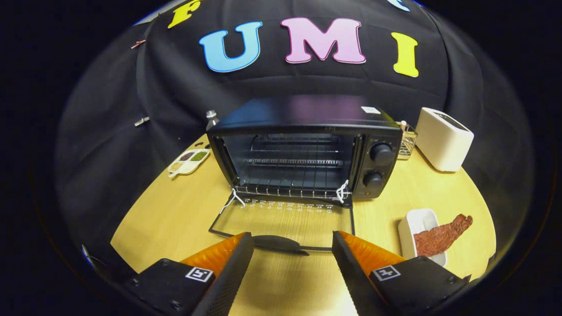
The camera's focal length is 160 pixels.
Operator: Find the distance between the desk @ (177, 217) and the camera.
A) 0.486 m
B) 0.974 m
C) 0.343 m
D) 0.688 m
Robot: C
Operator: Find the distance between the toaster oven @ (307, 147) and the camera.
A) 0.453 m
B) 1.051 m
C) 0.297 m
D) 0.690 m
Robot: A
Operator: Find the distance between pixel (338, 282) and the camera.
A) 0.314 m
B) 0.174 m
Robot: B
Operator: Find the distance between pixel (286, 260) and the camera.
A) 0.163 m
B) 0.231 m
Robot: B
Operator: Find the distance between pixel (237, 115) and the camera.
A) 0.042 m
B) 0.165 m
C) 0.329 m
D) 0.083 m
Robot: C
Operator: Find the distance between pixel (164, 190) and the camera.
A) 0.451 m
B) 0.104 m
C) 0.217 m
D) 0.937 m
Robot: A
